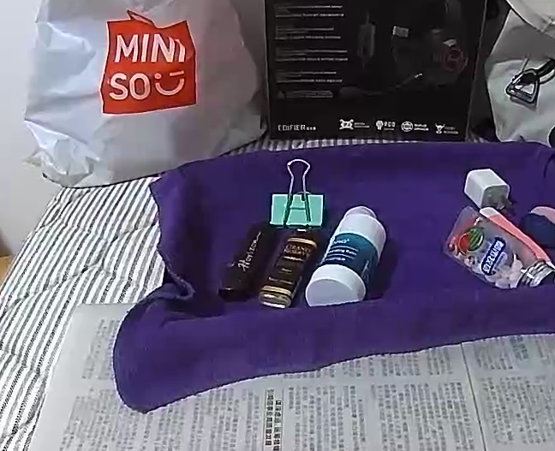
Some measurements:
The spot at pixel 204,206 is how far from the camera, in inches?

Approximately 17.2 in

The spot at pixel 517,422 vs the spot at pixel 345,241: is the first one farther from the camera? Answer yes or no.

No

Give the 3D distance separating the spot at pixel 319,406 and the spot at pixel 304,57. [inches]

Approximately 13.9 in

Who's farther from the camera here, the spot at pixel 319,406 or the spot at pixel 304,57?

The spot at pixel 304,57

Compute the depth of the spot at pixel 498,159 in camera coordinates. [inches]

Approximately 17.9 in

